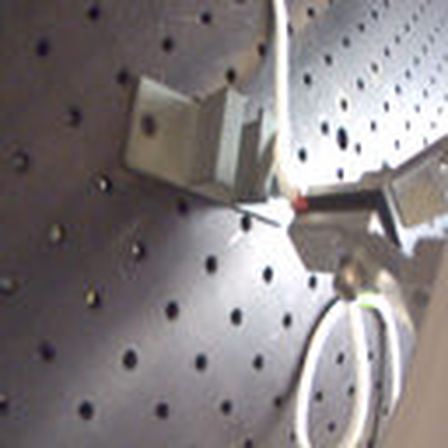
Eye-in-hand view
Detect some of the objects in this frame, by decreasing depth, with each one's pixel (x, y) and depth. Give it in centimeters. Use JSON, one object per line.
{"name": "white cable", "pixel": [376, 302], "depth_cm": 24.2}
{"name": "gray metal bracket", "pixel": [204, 148], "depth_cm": 14.8}

